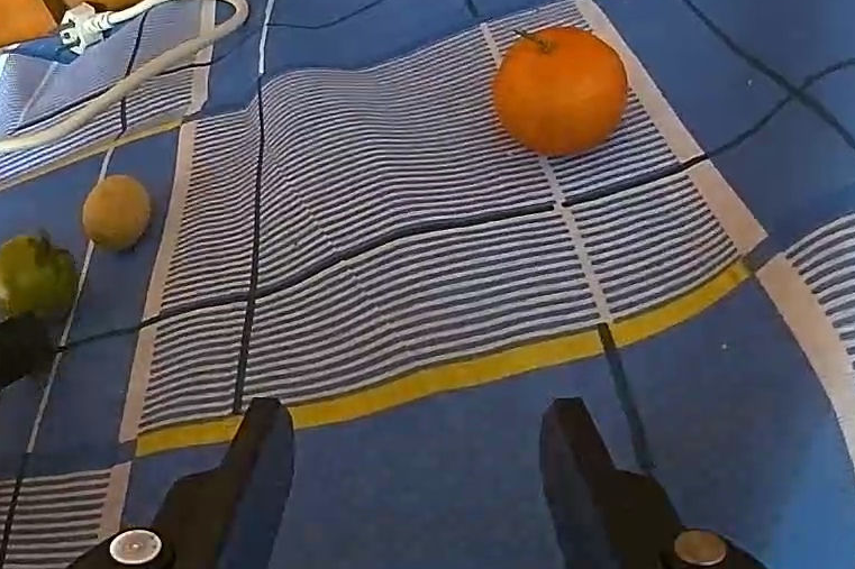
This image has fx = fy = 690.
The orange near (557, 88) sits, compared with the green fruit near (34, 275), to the right in the photo.
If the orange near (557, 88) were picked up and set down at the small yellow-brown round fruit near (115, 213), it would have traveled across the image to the left.
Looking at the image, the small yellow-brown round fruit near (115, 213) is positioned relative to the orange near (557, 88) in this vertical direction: down.
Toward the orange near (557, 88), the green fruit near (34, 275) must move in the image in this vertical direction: up.
